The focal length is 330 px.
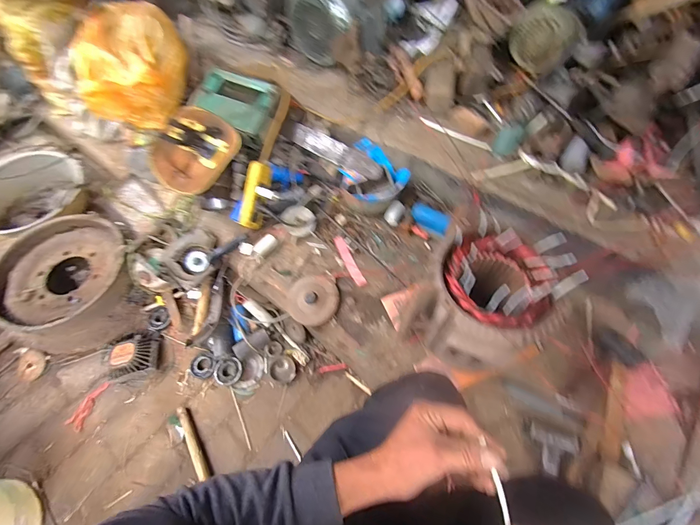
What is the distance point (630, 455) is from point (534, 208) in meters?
0.585

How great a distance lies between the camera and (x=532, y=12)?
0.984m

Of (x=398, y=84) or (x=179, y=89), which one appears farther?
(x=179, y=89)

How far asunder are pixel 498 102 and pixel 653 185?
48.1 centimetres

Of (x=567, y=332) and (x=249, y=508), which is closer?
(x=249, y=508)

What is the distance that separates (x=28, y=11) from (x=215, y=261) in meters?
1.059

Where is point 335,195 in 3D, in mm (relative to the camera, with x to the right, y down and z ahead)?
(-46, -220, 1092)

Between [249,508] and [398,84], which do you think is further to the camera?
[398,84]

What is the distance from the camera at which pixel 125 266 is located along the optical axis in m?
1.029

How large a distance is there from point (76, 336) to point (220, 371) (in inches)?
19.18

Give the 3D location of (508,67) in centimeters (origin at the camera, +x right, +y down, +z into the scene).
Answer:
(51.6, -63.7, 107.7)

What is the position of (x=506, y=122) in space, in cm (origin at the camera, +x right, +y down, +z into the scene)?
(45.8, -40.8, 96.5)

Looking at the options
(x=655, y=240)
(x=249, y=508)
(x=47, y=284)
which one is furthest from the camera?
(x=47, y=284)

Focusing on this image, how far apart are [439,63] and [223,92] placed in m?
0.709

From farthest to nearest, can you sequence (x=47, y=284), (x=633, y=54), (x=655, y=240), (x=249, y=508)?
(x=47, y=284)
(x=633, y=54)
(x=655, y=240)
(x=249, y=508)

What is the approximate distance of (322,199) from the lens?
107.6 centimetres

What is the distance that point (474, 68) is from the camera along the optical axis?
39.85 inches

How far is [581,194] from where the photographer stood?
0.845 meters

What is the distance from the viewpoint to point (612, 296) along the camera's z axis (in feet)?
2.815

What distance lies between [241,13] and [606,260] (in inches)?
60.22

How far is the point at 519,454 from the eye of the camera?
2.375ft

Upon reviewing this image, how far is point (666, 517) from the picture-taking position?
1.943ft

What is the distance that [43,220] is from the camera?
1175 mm
